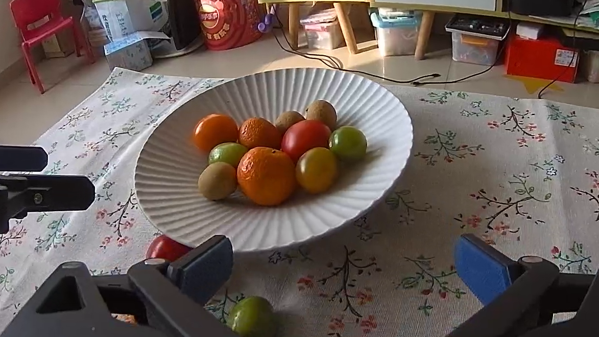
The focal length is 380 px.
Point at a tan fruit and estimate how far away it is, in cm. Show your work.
Position in the image: (321, 111)
Opposite edges: (308, 106), (336, 119)
Apparent size = √((336 − 308)² + (119 − 106)²) = 31 px
True size ≈ 2.4 cm
Depth = focal length × true size ÷ apparent size = 380 × 2.4 ÷ 31 = 29.4 cm
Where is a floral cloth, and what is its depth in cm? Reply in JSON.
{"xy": [577, 187], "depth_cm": 24.6}
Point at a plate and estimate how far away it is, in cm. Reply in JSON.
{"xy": [168, 164], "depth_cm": 27.1}
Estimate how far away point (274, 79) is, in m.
0.35
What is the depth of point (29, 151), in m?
0.19
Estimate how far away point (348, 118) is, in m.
0.31
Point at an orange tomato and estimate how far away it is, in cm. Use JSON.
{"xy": [214, 129], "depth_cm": 28.3}
